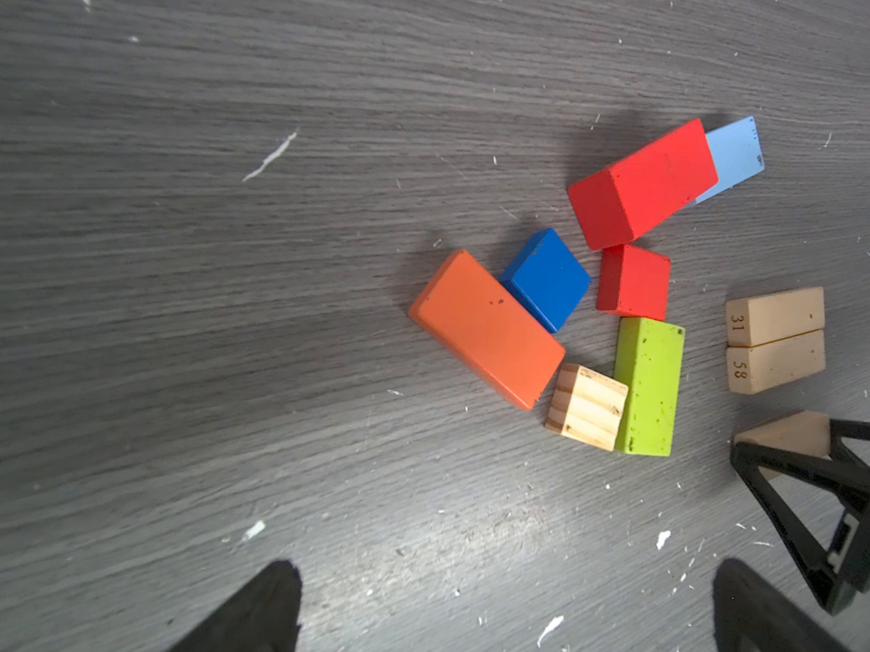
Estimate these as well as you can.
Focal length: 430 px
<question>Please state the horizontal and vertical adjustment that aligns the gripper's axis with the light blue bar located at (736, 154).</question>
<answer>right by 12.8 centimeters and up by 7.0 centimeters</answer>
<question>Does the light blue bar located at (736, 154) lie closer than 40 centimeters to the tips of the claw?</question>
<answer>yes</answer>
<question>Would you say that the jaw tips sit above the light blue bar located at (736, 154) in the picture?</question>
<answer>no</answer>
